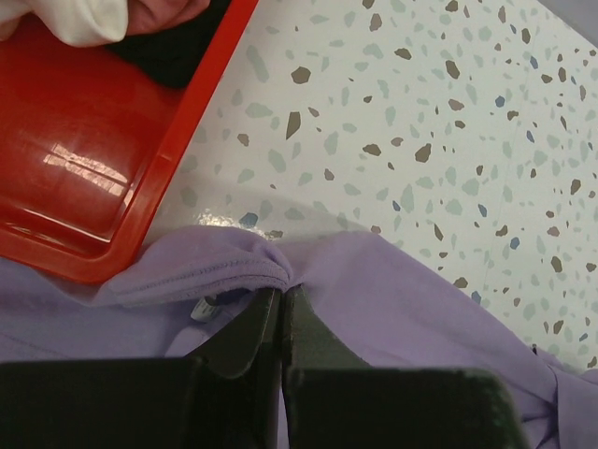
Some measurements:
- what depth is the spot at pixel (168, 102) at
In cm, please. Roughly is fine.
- 27 centimetres.
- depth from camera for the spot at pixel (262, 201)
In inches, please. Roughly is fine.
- 12 inches.
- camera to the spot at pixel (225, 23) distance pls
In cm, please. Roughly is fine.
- 21 centimetres.
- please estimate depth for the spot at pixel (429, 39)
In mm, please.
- 368 millimetres.
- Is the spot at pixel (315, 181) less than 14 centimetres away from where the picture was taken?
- No.
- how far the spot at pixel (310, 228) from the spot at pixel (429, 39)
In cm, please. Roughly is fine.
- 24 centimetres.
